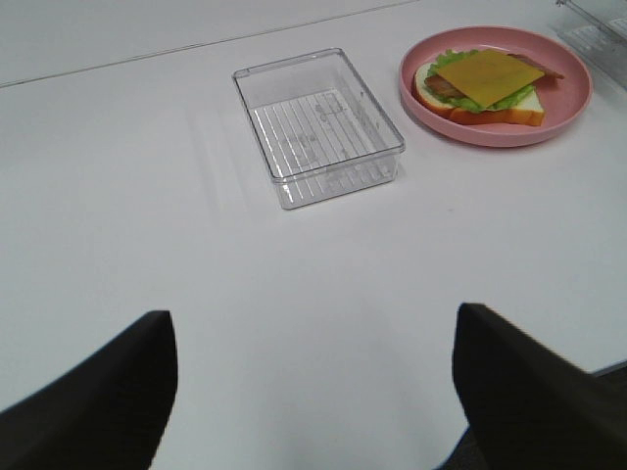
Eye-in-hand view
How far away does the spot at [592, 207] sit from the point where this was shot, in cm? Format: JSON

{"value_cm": 45.9}

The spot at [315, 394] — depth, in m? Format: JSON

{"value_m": 0.358}

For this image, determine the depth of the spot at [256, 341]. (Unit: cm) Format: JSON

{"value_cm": 38.8}

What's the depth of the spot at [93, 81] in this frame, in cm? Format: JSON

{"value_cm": 64.2}

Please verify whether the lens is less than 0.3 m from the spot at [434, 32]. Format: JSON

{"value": false}

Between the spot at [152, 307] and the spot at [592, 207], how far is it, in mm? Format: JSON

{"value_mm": 411}

